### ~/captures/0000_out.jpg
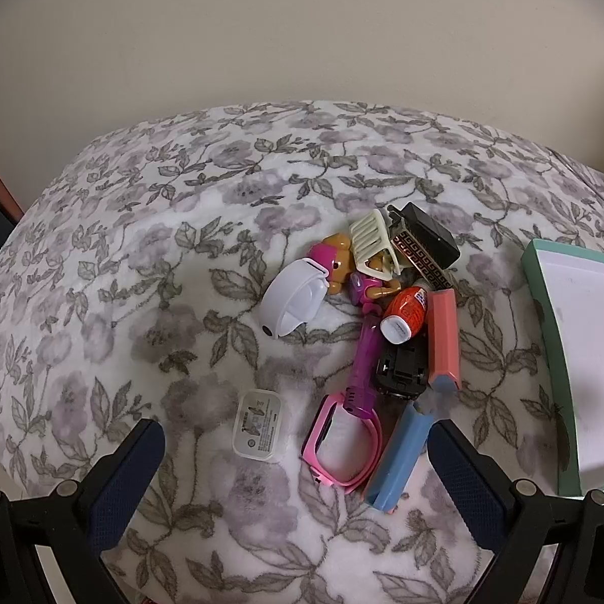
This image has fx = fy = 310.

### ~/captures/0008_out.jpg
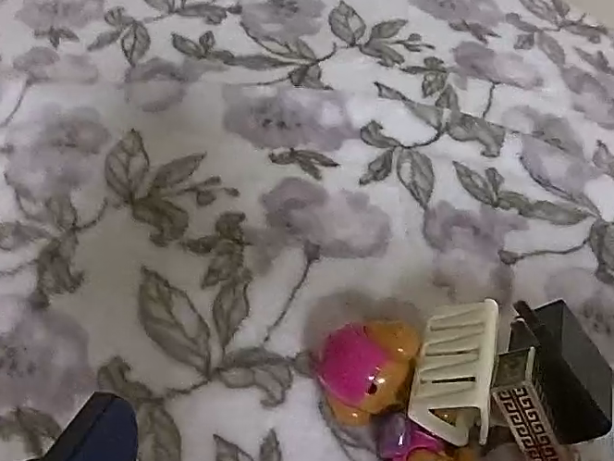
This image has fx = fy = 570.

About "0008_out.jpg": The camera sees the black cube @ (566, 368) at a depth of 8.2 inches.
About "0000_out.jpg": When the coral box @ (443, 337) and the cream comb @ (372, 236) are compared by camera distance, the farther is the cream comb.
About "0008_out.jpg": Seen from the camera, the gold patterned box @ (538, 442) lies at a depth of 8.0 inches.
